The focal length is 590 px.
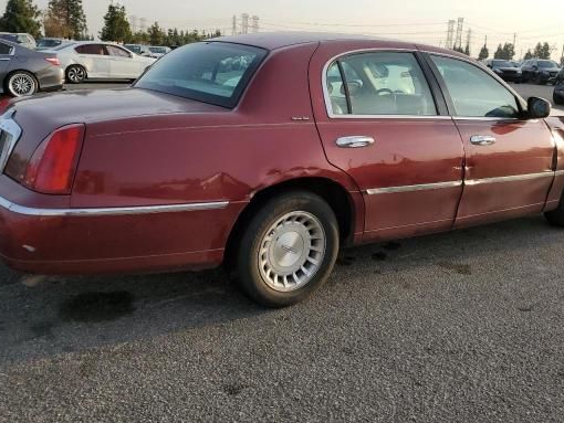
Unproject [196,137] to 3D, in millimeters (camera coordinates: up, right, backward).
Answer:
(372, -430, -2977)

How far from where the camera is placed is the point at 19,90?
12.8m

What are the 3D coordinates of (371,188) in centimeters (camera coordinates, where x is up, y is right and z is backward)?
(14, 54, -360)

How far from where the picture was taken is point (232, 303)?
11.6 feet

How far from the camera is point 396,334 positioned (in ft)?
10.7

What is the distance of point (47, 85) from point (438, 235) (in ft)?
35.4

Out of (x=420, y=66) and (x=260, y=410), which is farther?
(x=420, y=66)

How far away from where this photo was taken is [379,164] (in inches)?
142

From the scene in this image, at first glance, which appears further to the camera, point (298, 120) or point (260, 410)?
point (298, 120)

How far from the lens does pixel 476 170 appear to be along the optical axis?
13.6 feet

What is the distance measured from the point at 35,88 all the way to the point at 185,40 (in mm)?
62190

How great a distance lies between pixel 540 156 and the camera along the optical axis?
15.2 ft

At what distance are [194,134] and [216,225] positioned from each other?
0.49 metres

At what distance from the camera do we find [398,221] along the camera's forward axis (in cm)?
385

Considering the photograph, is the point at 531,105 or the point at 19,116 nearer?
the point at 19,116

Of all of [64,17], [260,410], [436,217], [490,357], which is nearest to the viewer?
[260,410]

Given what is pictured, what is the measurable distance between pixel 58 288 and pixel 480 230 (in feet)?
11.4

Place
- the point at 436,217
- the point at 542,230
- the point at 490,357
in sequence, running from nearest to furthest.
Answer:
the point at 490,357 < the point at 436,217 < the point at 542,230

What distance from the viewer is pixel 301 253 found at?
3554 millimetres

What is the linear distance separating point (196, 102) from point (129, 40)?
2231 inches

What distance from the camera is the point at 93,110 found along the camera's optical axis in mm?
3058

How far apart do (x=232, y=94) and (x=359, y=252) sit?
1.74 meters

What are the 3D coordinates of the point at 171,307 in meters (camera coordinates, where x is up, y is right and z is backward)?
(-0.56, -0.64, -3.47)
